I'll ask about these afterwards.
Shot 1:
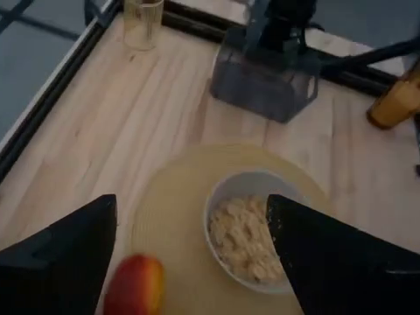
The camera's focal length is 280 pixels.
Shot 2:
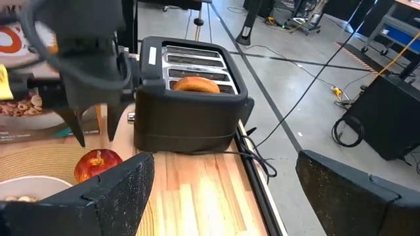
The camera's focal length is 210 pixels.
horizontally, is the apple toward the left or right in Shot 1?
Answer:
left
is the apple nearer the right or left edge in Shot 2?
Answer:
left
